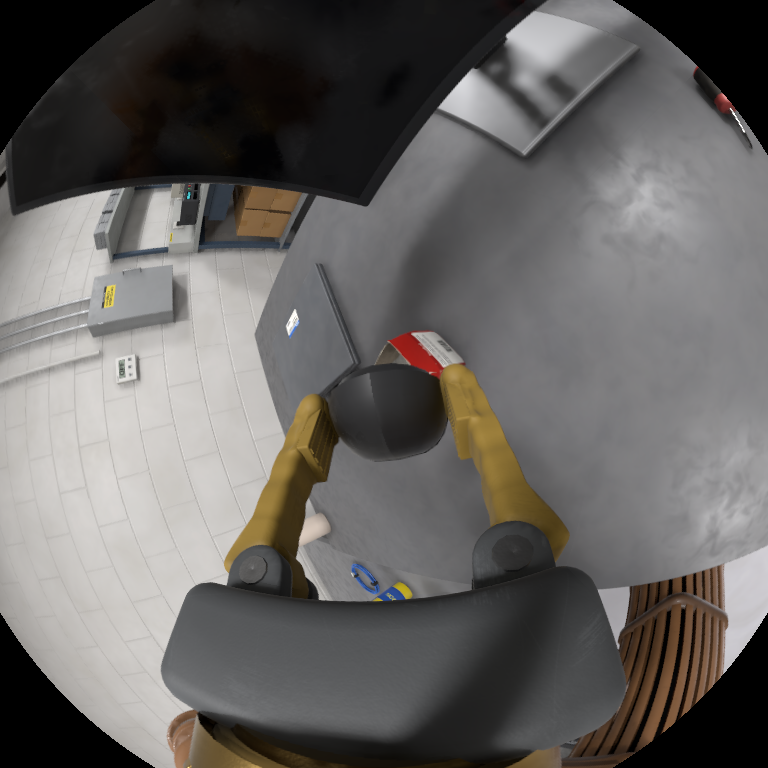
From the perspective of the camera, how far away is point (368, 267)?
0.386 metres

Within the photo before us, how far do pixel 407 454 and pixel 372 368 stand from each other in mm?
46

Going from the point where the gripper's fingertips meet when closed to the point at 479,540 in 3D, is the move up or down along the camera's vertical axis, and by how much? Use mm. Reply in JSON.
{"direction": "down", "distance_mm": 24}

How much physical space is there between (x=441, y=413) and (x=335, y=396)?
5.0cm

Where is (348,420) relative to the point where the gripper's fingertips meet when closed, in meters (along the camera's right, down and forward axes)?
(-0.016, 0.004, -0.023)

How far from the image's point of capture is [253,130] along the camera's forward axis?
0.371 feet

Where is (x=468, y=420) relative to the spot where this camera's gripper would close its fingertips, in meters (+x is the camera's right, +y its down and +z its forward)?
(0.029, 0.002, -0.041)

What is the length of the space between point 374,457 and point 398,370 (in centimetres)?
4.4

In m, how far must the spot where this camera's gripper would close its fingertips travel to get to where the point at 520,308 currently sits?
0.189

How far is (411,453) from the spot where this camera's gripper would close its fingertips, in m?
0.027

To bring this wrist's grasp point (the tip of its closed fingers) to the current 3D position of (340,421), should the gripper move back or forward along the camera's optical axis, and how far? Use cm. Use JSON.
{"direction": "back", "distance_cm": 1.9}

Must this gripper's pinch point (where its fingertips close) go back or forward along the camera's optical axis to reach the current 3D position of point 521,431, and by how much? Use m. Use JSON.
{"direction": "forward", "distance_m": 0.125}

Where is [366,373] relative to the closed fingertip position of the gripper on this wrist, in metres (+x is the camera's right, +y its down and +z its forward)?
(-0.008, -0.015, -0.027)

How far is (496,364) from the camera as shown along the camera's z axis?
0.886 feet

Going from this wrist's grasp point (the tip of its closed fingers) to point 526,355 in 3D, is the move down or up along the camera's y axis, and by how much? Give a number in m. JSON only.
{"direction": "up", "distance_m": 0.040}

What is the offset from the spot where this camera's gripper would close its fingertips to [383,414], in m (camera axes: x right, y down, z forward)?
(-0.002, 0.001, -0.030)

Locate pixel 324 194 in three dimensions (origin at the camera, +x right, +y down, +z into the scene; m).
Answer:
(-0.054, -0.173, 0.200)

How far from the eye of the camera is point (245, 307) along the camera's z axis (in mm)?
1540

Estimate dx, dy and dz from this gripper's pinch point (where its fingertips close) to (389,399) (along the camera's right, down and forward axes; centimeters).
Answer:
(0.1, -0.5, -3.0)

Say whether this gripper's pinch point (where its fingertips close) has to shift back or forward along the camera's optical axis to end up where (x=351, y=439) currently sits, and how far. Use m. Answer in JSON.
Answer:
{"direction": "back", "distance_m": 0.019}
